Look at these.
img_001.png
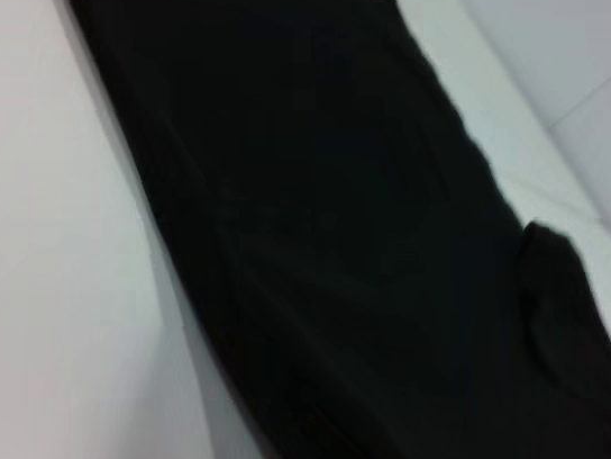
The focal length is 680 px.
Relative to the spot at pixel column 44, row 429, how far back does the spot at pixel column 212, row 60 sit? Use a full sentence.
Taking the spot at pixel column 44, row 429 as the reference, the spot at pixel column 212, row 60 is farther away by 8.4 in.

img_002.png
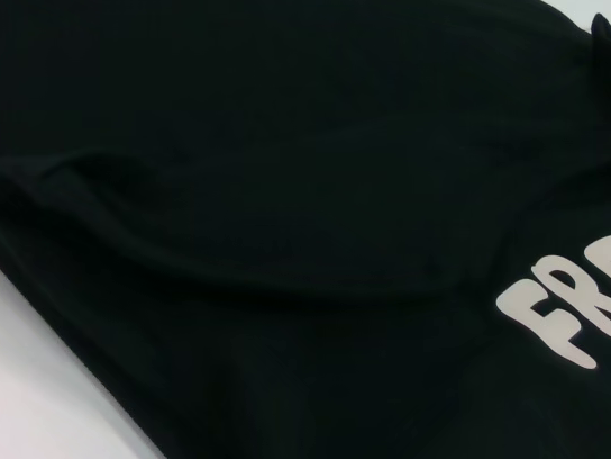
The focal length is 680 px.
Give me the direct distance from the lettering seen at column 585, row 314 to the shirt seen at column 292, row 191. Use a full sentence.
In the real scene, the lettering seen at column 585, row 314 and the shirt seen at column 292, row 191 are separated by 5.7 in, point to point.

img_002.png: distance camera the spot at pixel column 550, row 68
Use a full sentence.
From the look of it, the spot at pixel column 550, row 68 is 19.2 in from the camera.

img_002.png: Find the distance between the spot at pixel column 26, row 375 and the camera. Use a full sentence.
The spot at pixel column 26, row 375 appears at a camera distance of 8.6 in.

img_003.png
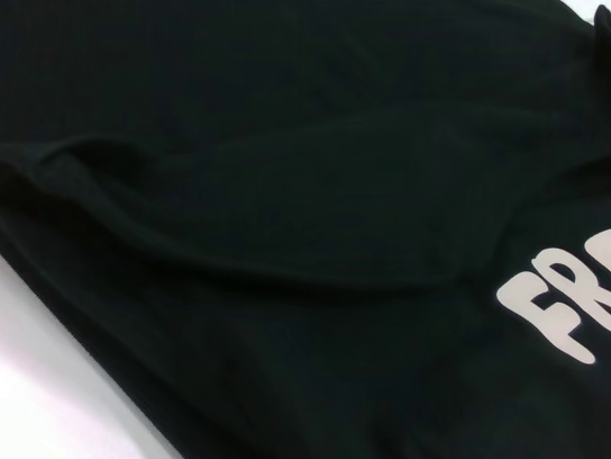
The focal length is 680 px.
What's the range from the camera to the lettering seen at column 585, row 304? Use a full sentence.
The distance between the lens and the lettering seen at column 585, row 304 is 12.4 in.

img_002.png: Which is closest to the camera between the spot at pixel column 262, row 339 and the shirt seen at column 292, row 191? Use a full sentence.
Measured from the camera, the closer of the spot at pixel column 262, row 339 and the shirt seen at column 292, row 191 is the spot at pixel column 262, row 339.

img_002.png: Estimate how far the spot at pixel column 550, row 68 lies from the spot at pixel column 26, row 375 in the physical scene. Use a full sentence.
The spot at pixel column 26, row 375 and the spot at pixel column 550, row 68 sit about 16.1 in from each other.

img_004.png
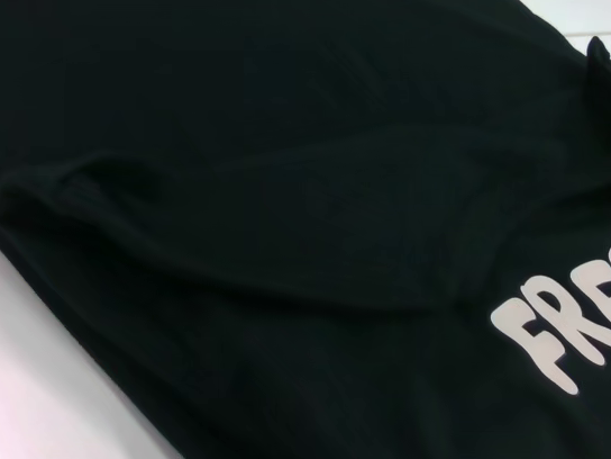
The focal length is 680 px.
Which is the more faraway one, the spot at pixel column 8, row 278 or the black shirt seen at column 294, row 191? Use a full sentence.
Ranking the spot at pixel column 8, row 278 and the black shirt seen at column 294, row 191 by depth, the farther comes out as the black shirt seen at column 294, row 191.

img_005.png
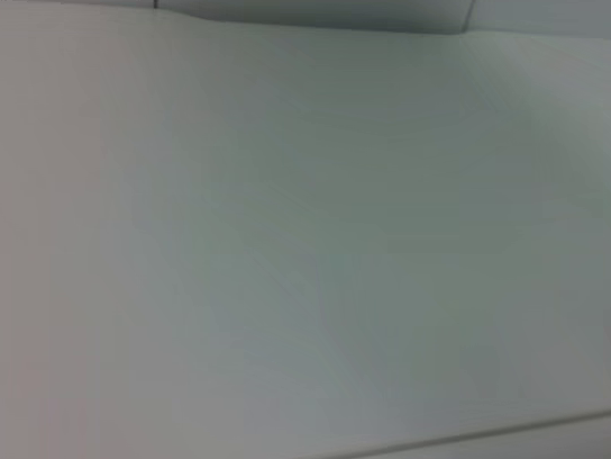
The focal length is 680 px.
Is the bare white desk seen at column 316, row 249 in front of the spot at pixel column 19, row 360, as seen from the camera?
No

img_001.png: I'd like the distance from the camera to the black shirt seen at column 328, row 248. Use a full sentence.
Measured from the camera, the black shirt seen at column 328, row 248 is 15.1 in away.

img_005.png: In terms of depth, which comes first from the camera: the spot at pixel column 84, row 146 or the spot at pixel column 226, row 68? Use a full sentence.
Of the spot at pixel column 84, row 146 and the spot at pixel column 226, row 68, the lower depth value goes to the spot at pixel column 84, row 146.

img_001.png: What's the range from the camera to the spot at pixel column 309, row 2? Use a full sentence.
The distance from the camera to the spot at pixel column 309, row 2 is 24.1 in.

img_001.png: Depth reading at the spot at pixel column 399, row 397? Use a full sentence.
The distance from the camera to the spot at pixel column 399, row 397 is 13.6 in.

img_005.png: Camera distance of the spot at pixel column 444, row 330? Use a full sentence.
The range from the camera to the spot at pixel column 444, row 330 is 15.5 in.

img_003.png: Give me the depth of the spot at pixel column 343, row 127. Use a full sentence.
The spot at pixel column 343, row 127 lies at roughly 14.1 in from the camera.

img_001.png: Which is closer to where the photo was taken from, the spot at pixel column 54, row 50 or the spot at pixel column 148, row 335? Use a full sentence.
Between the spot at pixel column 54, row 50 and the spot at pixel column 148, row 335, the one closer to the camera is the spot at pixel column 148, row 335.

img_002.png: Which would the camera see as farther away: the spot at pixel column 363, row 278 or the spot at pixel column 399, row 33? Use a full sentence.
Comparing the spot at pixel column 399, row 33 and the spot at pixel column 363, row 278, the more distant object is the spot at pixel column 399, row 33.

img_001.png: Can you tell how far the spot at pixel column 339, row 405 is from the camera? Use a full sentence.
The camera is separated from the spot at pixel column 339, row 405 by 11.7 in.

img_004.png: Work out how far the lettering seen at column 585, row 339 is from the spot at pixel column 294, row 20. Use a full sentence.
The lettering seen at column 585, row 339 and the spot at pixel column 294, row 20 are 10.0 in apart.

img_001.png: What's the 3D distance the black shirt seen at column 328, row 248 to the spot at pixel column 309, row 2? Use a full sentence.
The spot at pixel column 309, row 2 lies at a distance from the black shirt seen at column 328, row 248 of about 12.2 in.

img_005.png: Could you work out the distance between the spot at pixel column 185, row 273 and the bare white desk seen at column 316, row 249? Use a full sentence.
The distance of the spot at pixel column 185, row 273 from the bare white desk seen at column 316, row 249 is about 3.4 in.

